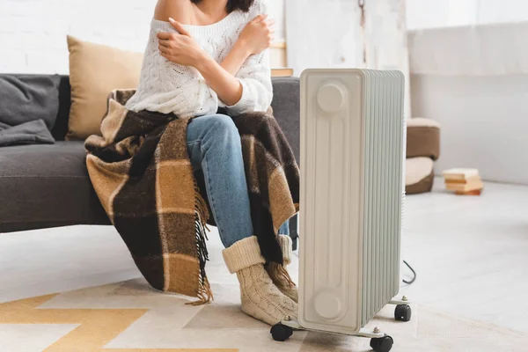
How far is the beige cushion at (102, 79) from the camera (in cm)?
239.5
